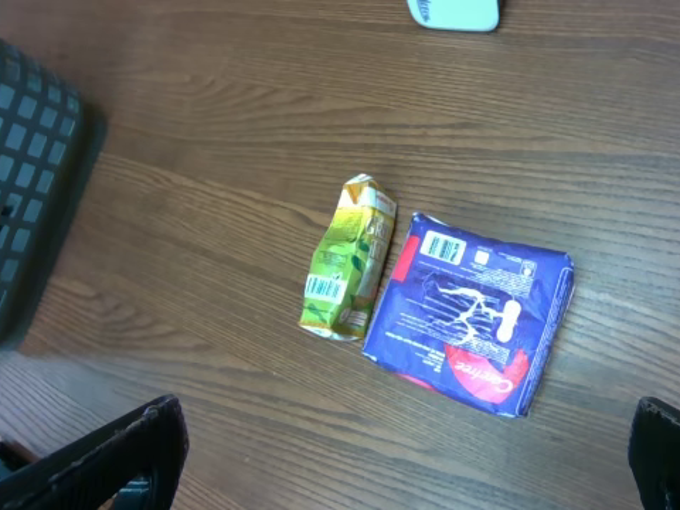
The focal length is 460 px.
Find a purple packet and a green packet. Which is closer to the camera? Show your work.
Purple packet: at (480, 289), depth ≈ 32.9 cm
Green packet: at (347, 259), depth ≈ 37.9 cm
Comparison: 32.9 < 37.9
Closer: purple packet
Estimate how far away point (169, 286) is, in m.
0.506
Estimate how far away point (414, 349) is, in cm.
33.8
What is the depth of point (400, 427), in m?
0.389
